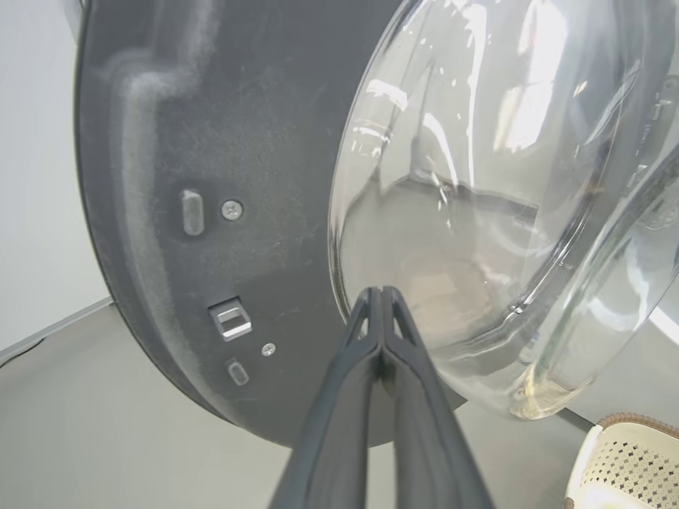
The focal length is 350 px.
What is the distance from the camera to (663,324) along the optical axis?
0.388m

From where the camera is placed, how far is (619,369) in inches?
17.70

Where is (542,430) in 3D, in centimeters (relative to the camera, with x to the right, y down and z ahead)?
(33.1, 29.0, 53.9)

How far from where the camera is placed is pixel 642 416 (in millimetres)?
411

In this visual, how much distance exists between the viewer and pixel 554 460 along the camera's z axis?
0.499 m

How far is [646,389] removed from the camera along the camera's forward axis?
1.413 feet

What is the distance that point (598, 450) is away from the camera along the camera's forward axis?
44.0 centimetres

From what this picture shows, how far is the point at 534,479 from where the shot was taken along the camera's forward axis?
483 millimetres

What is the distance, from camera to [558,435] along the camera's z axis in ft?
1.737

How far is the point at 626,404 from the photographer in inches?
18.16
